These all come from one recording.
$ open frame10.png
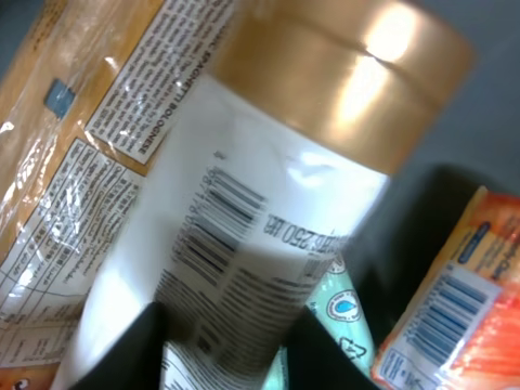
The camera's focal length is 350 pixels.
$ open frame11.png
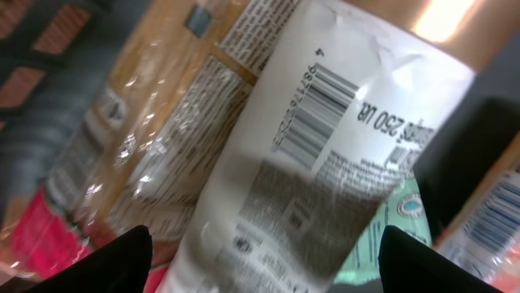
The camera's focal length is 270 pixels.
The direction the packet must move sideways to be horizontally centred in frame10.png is left.
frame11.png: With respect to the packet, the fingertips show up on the left side of the frame.
